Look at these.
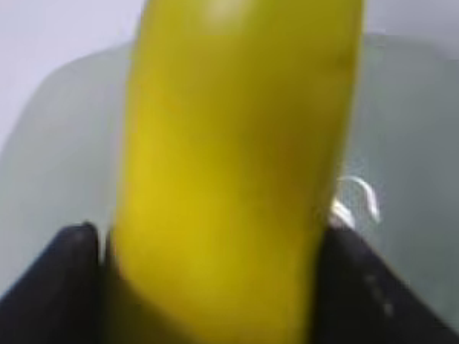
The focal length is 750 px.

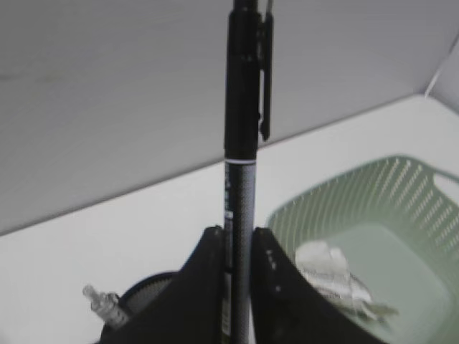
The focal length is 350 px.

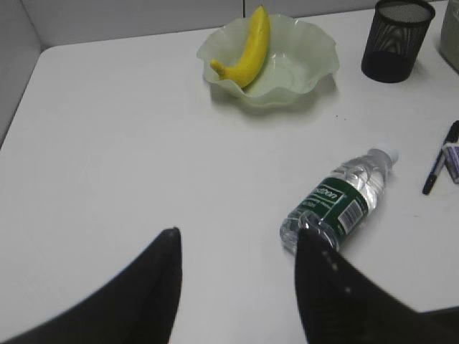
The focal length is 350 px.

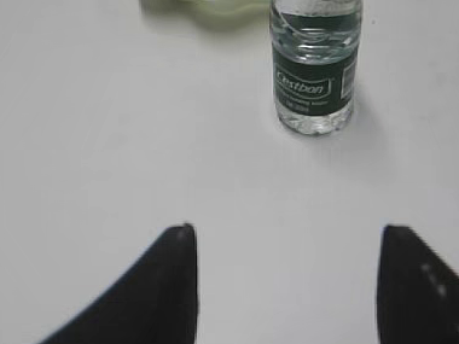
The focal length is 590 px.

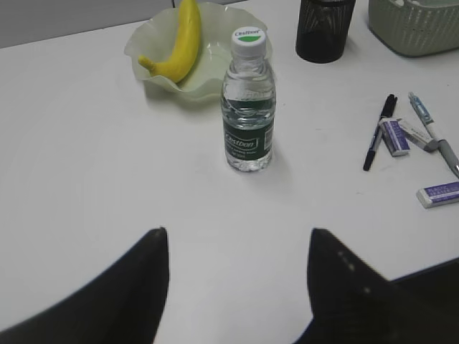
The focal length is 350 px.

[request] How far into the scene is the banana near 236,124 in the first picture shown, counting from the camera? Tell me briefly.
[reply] About 92 mm.
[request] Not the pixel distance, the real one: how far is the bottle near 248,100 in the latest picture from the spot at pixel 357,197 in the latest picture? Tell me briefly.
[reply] Just about 173 mm.
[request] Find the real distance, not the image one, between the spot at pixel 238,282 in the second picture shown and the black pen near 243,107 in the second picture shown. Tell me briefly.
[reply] Best guess: 52 mm.
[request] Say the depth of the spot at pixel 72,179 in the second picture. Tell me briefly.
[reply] It's about 347 mm away.
